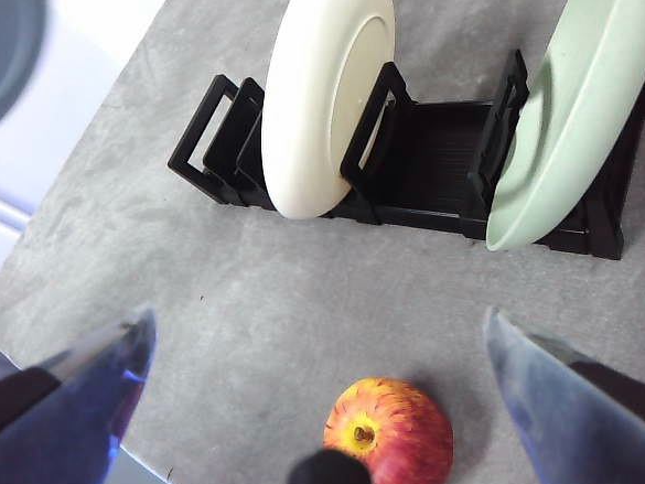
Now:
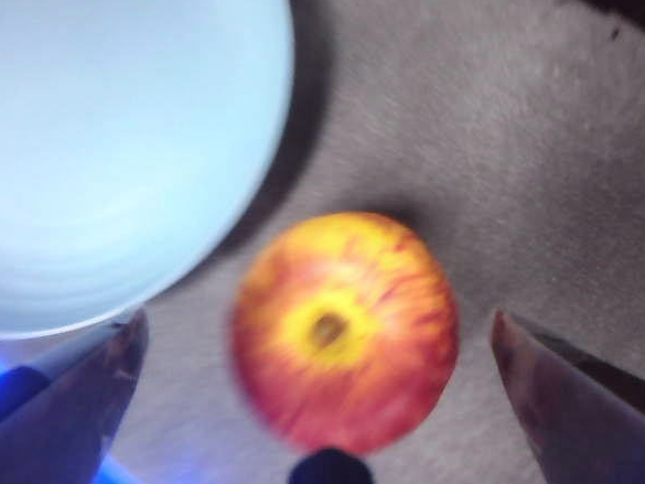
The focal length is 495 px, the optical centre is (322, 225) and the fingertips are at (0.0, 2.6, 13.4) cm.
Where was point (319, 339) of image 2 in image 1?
[356, 439]
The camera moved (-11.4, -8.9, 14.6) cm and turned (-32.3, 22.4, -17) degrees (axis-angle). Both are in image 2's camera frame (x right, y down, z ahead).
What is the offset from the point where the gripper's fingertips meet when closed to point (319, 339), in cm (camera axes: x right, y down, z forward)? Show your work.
Same point in image 1: (356, 439)
Lens distortion: small
Without the rotation = (356, 439) rotated by (32.3, -22.4, 17) degrees = (136, 122)
Disparity in y = 122 − 339 = -217 px
Pixels from centre = 122 − 225 = -103 px
Depth = (focal length × move down − pixels from centre × move ahead) / disparity = (495 × (-8.9) − (-103) × 14.6) / (-217) = (-4405.5 − (-1503.8)) / (-217) = -2901.7 / (-217) = 13.4 cm
Right of the camera = (x − centre x) × depth / focal length = (319 − 322) × 13.4 / 495 = -0.1 cm
Down from the camera = (y − centre y) × depth / focal length = (339 − 225) × 13.4 / 495 = 3.1 cm
Offset = (right, down, depth) − fingertips = (-0.1, 3.1, 13.4) − (0.0, 2.6, 13.4) = (-0.1, 0.5, 0.0) cm
Between the fingers? yes
